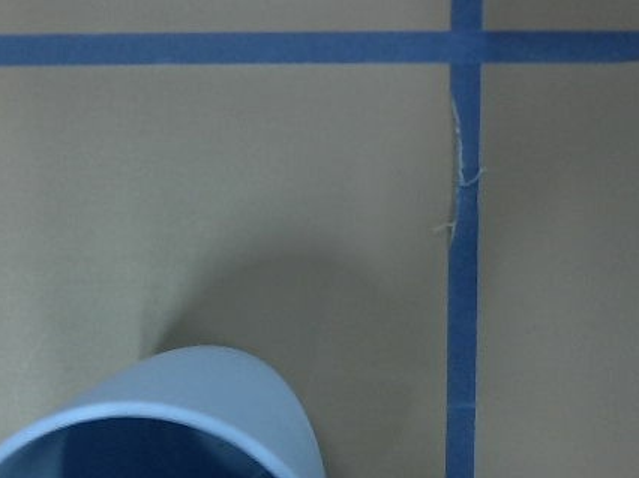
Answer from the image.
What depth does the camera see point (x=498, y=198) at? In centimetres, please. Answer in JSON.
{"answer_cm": 22.5}
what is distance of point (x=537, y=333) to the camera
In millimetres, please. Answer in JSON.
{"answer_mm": 228}
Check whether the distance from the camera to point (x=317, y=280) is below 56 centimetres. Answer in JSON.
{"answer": true}
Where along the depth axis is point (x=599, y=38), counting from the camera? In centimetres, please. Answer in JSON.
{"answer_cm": 22.1}
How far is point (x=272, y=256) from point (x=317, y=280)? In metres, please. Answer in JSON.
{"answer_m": 0.017}
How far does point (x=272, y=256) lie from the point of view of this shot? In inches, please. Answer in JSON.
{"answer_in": 8.9}
